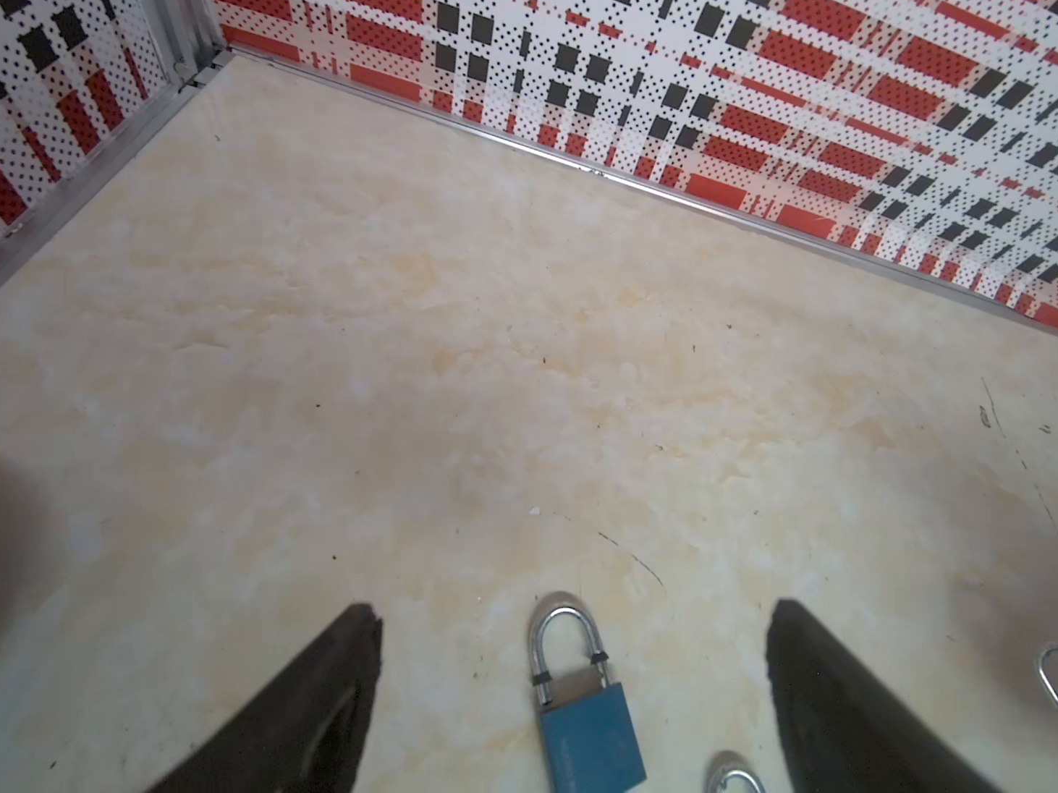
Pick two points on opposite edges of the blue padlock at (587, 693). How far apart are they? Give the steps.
Physical span ≈ 4.2 cm
Edges: (538, 704), (620, 686)
Apparent span = √((620 - 538)² + (704 - 686)²) = 84 px
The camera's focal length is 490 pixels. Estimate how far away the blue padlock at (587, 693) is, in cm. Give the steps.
Depth = focal length · physical span / apparent span = 490 · 4.2 / 84 = 24.5 cm
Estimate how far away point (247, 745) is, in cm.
6.1
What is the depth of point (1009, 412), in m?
0.47
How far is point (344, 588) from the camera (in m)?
0.25
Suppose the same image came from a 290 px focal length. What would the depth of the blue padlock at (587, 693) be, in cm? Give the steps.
Depth = focal length · physical span / apparent span = 290 · 4.2 / 84 = 14.5 cm
